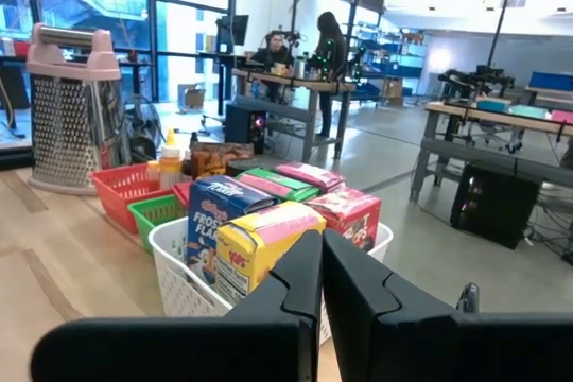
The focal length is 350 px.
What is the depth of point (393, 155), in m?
3.221
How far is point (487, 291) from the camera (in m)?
1.497
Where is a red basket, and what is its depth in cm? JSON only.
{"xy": [121, 181], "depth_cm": 49.2}
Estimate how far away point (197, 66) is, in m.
3.683
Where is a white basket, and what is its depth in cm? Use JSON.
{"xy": [192, 300], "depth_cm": 25.4}
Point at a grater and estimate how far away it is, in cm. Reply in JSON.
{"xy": [81, 146], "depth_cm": 53.2}
